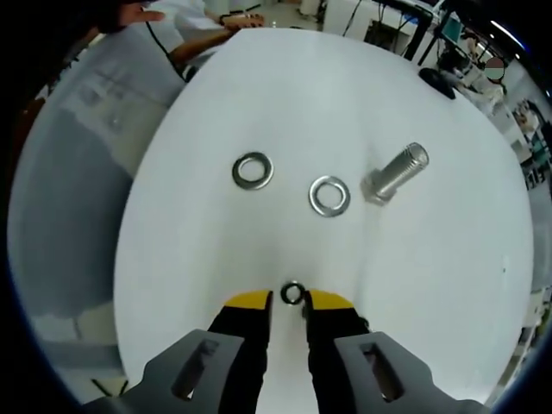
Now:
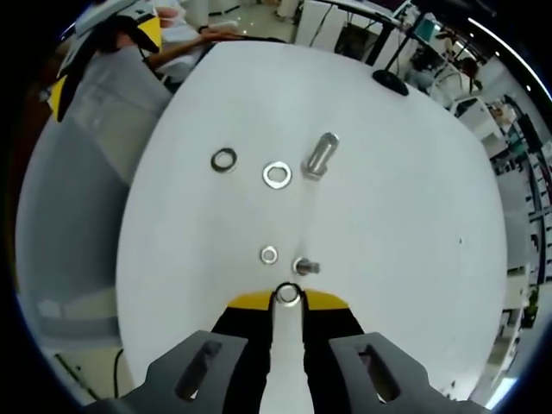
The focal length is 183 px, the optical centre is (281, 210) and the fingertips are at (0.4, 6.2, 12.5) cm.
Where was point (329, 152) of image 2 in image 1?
[412, 172]
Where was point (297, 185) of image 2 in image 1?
[355, 212]
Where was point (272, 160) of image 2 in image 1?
[319, 176]
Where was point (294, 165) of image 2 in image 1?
[350, 183]
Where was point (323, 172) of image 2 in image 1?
[392, 195]
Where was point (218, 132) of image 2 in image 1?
[243, 130]
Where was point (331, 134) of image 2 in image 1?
[420, 149]
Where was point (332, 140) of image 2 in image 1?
[421, 157]
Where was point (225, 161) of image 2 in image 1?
[253, 172]
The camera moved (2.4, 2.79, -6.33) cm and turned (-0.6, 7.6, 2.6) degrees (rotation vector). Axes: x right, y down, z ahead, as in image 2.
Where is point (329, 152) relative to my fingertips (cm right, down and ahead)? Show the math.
Match in image 1: (412, 172)
Lens distortion: too large to triangulate
Depth by eye ≈ 17.2 cm
Right of the camera ≈ 4.8 cm
Down from the camera ≈ -5.9 cm
From the fingertips = (right, down, depth) - fingertips = (4.8, -5.9, 17.2) - (0.4, 6.2, 12.5) = (4.4, -12.1, 4.7) cm
If I closed now, would that point be between the fingertips? no
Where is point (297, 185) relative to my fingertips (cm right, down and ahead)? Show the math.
Match in image 1: (355, 212)
Lens distortion: too large to triangulate
Depth by eye ≈ 21.8 cm
Right of the camera ≈ 1.8 cm
Down from the camera ≈ -3.1 cm
From the fingertips = (right, down, depth) - fingertips = (1.8, -3.1, 21.8) - (0.4, 6.2, 12.5) = (1.4, -9.3, 9.3) cm
If I closed now, would that point be between the fingertips? no
